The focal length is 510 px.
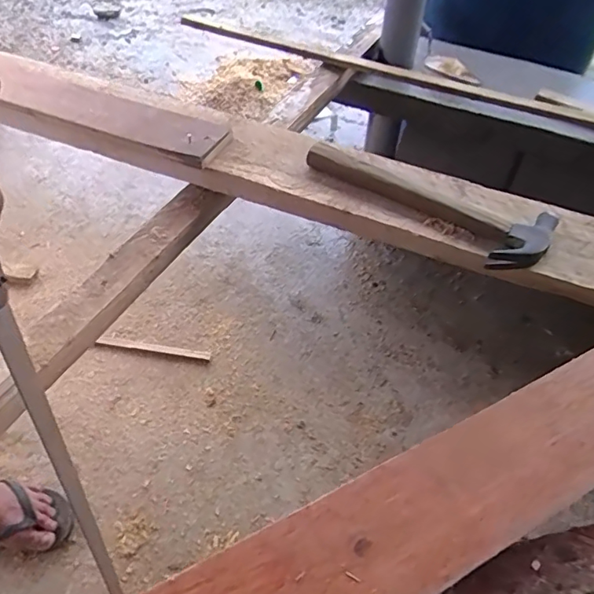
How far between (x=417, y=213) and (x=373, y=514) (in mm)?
423

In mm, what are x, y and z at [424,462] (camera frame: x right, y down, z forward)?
(108, 140, 436)

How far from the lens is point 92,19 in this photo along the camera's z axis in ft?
7.900

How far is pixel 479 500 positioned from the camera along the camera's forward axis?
0.421 metres

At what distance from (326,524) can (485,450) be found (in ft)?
0.504

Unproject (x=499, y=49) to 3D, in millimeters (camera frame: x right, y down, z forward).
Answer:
(480, -586, 1219)

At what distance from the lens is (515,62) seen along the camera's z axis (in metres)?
1.231

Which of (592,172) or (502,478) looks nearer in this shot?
(502,478)

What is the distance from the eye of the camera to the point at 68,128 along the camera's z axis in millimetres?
821

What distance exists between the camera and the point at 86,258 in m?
1.389

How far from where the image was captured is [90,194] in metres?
1.602

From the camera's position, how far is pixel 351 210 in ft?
2.322

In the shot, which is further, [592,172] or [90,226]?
[90,226]

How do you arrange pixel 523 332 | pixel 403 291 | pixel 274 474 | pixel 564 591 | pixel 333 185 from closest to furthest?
1. pixel 564 591
2. pixel 333 185
3. pixel 274 474
4. pixel 523 332
5. pixel 403 291

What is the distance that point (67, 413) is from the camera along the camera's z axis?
1.061 meters

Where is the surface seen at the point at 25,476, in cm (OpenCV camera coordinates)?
(-51.6, 34.1, 97.8)

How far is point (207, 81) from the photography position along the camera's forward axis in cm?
226.6

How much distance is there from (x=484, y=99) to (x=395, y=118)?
0.857 ft

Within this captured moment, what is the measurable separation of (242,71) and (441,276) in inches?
54.09

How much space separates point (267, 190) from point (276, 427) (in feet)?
1.760

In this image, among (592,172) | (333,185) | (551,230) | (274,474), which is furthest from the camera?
(592,172)

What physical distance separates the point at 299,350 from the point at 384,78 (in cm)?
62.6

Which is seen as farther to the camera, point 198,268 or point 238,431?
point 198,268
